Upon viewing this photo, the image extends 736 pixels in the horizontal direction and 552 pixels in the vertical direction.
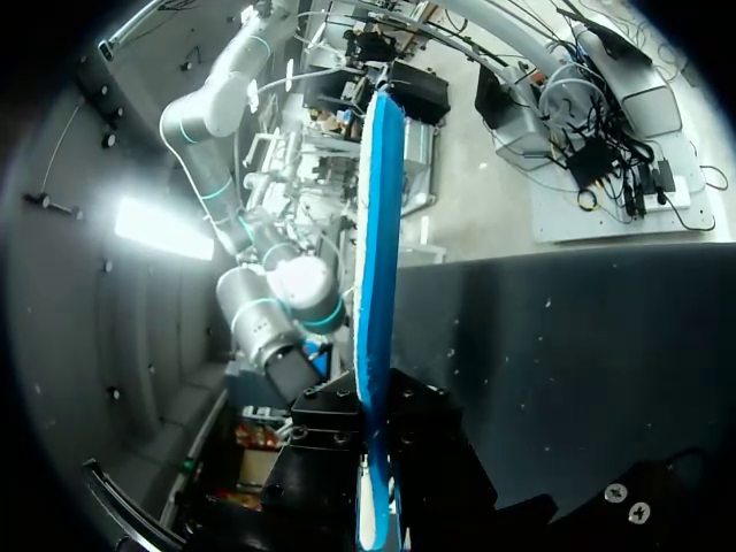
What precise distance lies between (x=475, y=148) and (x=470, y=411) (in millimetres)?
1576

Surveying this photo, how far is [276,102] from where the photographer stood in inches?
157.29

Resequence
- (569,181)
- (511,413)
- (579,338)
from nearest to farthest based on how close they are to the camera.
(579,338)
(511,413)
(569,181)

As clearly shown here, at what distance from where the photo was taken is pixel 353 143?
1.89 meters

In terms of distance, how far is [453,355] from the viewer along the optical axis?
0.27m

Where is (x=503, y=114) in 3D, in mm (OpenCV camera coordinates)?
(490, -645, 668)

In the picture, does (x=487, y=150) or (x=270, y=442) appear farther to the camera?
(x=270, y=442)

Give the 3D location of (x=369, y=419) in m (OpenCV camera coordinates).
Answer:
(-0.002, 0.051, 0.081)

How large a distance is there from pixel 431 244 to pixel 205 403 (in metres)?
4.86

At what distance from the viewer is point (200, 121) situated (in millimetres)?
289

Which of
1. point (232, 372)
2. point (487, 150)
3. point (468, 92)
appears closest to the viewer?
point (487, 150)

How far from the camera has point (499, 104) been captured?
2.131ft

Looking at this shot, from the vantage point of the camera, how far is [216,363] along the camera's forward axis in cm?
475.0

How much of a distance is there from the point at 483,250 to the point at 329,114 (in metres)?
2.09

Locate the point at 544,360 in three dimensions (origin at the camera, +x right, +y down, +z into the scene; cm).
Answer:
(13.3, 6.1, 15.0)

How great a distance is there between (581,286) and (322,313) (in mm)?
370

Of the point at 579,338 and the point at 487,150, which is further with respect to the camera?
the point at 487,150

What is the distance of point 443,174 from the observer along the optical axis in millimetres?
1680

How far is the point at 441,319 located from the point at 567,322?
0.18 m

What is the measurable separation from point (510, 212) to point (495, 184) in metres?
0.22

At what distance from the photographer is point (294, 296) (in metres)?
0.38

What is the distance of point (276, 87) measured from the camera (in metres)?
3.82
